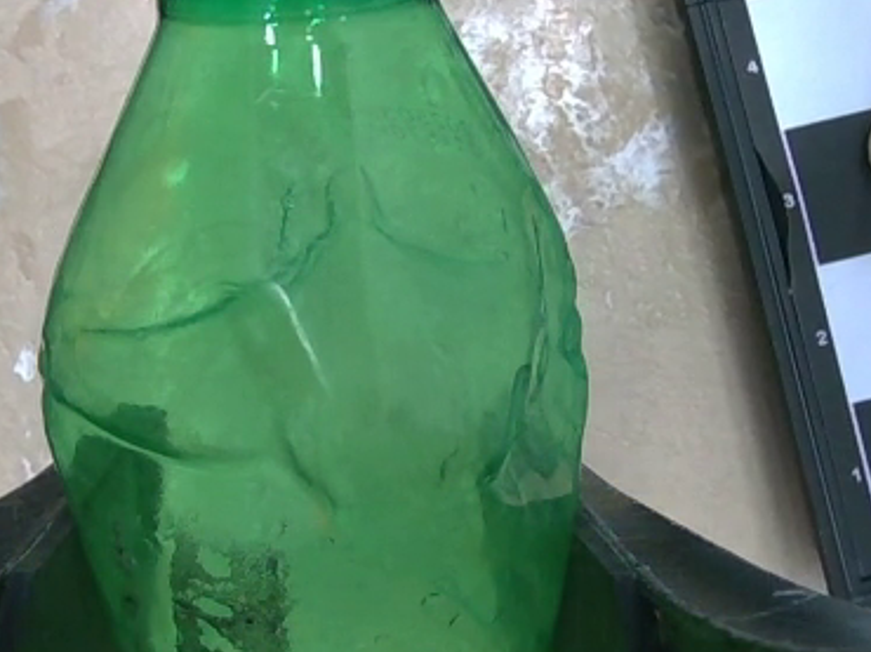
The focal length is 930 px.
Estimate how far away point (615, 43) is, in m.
0.256
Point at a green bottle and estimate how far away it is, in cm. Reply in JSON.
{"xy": [314, 366], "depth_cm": 7.9}
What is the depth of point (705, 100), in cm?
24.4
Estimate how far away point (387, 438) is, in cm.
8.1
